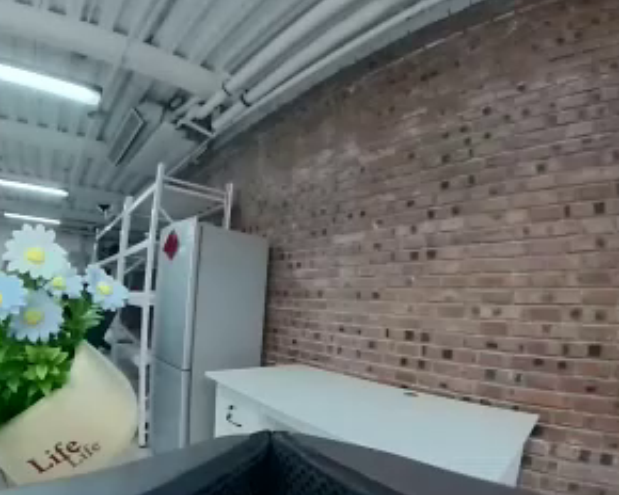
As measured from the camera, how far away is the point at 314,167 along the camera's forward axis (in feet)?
6.37

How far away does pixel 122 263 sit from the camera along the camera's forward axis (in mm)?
2507

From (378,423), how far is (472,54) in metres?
1.56

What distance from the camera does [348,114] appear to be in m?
1.81

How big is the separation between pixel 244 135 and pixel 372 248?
1.65 metres

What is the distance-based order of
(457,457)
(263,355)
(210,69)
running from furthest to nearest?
(210,69)
(263,355)
(457,457)

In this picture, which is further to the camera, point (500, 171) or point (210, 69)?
point (210, 69)

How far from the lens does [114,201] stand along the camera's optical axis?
4.62m

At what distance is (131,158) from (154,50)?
150.9 cm

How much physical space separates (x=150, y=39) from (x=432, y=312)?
251.8 cm

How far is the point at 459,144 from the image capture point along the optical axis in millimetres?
1321

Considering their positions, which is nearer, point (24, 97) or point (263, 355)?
point (263, 355)

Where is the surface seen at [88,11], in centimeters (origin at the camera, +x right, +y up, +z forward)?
(-142.8, 164.3, 165.0)

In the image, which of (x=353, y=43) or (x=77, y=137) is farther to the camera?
(x=77, y=137)

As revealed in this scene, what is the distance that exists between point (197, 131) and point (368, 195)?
5.751ft

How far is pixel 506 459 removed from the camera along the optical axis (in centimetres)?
61.7

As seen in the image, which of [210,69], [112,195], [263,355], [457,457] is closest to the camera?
[457,457]

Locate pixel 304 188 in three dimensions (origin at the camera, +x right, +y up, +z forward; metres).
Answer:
(-0.030, 0.363, 1.987)

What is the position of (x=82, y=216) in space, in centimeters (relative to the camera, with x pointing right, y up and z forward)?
(-354.4, 55.7, 437.5)

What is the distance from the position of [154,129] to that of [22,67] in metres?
1.24

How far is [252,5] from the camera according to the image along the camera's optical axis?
70.17 inches

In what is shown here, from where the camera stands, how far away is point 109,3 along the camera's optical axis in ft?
5.30

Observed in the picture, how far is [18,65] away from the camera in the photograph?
59.90 inches
